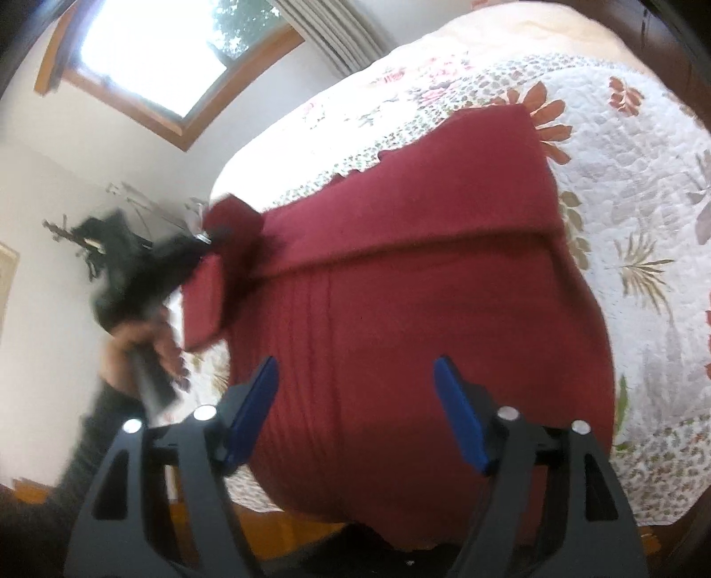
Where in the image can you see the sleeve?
(209, 297)

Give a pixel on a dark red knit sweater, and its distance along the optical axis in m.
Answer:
(422, 285), 0.228 m

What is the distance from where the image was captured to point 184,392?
431 millimetres

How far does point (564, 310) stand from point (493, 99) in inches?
11.92

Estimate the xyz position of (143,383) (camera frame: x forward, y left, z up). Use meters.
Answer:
(0.207, 0.227, -0.095)

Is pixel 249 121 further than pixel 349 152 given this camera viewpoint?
Yes

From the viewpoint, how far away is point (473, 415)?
0.076 m

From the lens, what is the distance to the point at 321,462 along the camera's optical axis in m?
0.233

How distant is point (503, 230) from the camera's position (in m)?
0.209

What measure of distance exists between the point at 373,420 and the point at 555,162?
1.117ft

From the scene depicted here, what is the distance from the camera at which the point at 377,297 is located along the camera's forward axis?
0.803 feet

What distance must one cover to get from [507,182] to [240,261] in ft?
1.105

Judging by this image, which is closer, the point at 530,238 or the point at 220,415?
the point at 220,415

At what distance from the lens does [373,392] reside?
0.223 meters

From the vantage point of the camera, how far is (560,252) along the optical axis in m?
0.184

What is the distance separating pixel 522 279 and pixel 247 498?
0.571m

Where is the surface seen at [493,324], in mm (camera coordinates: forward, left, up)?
(196, -106, -26)

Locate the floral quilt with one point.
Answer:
[634, 186]

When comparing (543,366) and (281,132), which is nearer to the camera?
(543,366)

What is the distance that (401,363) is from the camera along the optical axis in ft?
0.719
